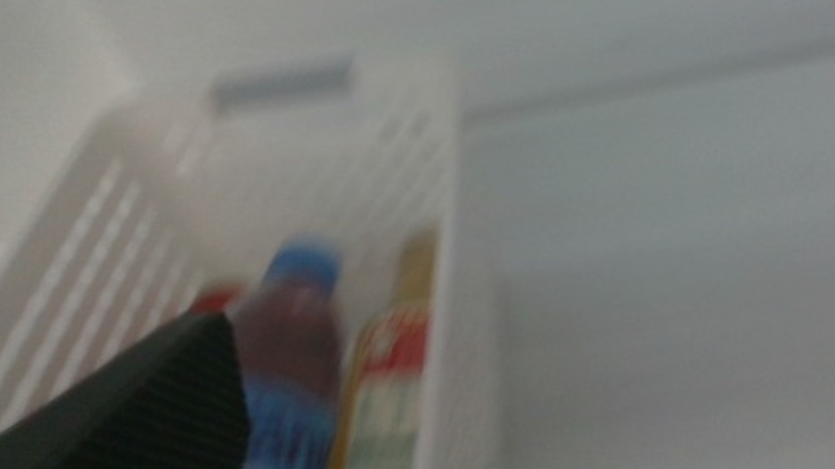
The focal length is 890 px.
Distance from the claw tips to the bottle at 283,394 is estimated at twenty-six centimetres.
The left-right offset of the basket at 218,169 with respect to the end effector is eighteen centimetres to the left.
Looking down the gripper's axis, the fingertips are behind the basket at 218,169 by thirty-four centimetres.
